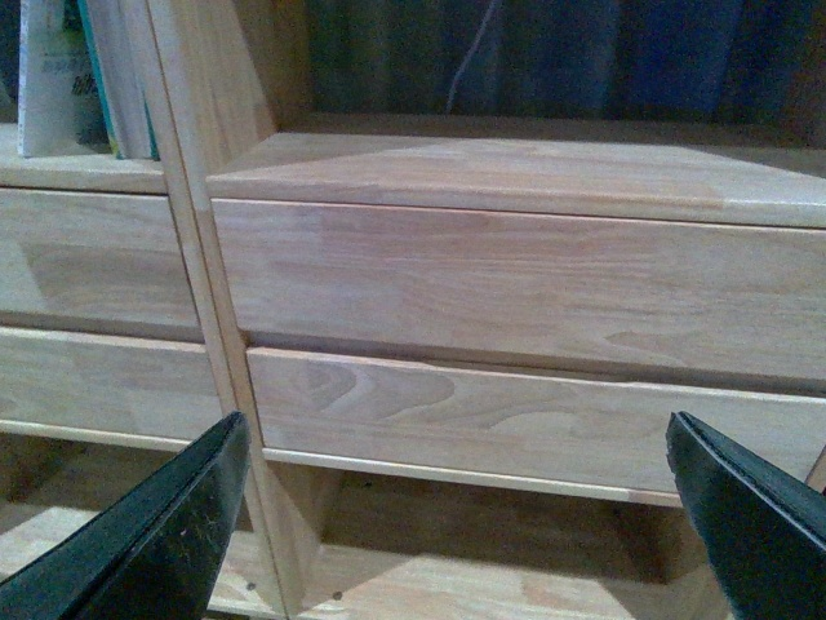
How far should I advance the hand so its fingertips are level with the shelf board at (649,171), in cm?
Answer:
35.2cm or so.
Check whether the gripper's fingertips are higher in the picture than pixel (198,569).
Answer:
Yes.
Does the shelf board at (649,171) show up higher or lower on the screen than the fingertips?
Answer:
The shelf board at (649,171) is higher in the photo.
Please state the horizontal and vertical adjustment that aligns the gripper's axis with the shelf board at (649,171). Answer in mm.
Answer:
The gripper should go 187mm to the right and 39mm down.
